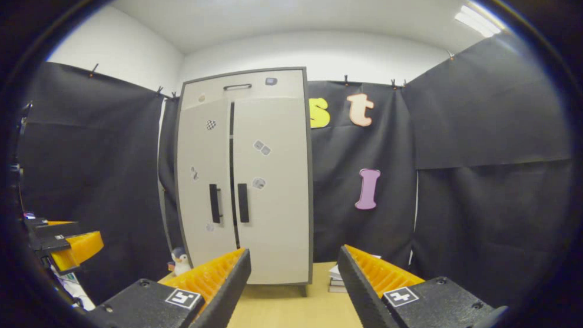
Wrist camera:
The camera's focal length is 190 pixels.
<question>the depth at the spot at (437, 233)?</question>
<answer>0.858 m.</answer>
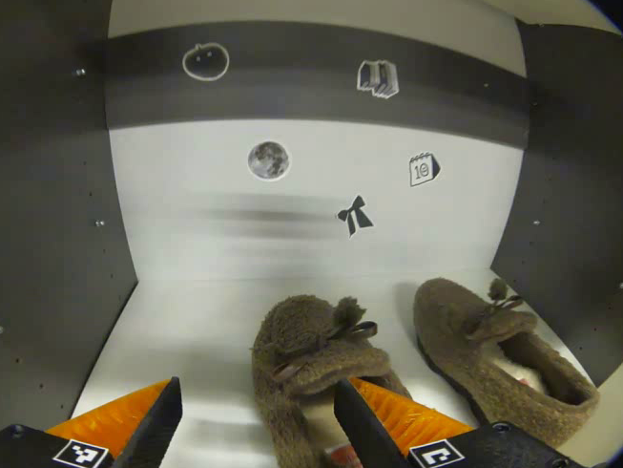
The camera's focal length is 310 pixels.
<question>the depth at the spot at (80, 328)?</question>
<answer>0.185 m.</answer>
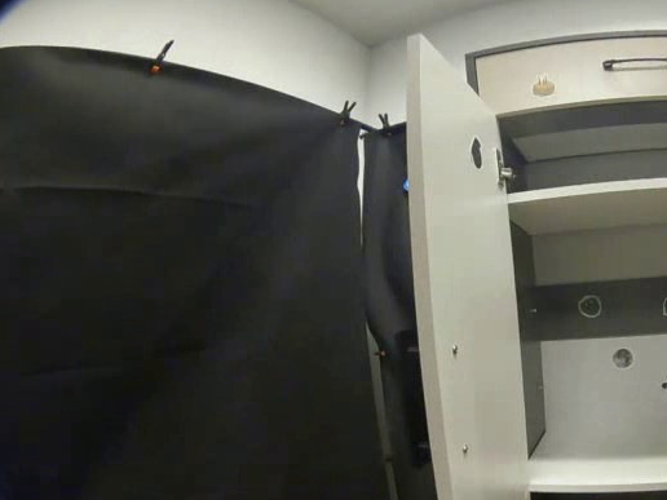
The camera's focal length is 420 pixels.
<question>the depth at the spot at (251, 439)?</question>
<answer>0.914 m.</answer>
